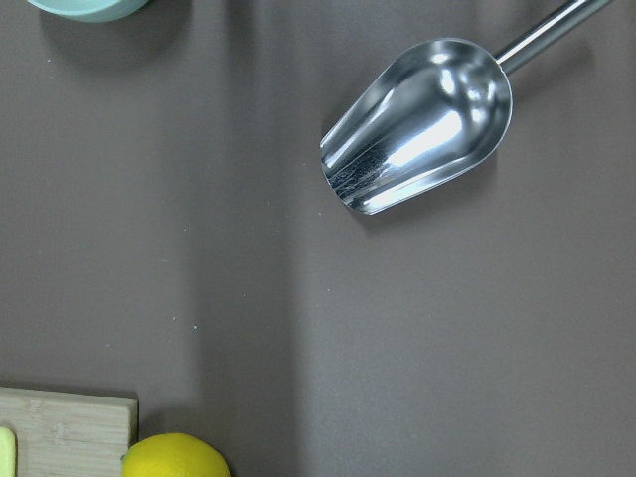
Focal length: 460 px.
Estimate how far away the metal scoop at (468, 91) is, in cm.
33.0
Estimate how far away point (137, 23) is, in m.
0.388
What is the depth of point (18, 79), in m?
0.399
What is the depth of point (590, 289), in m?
0.362
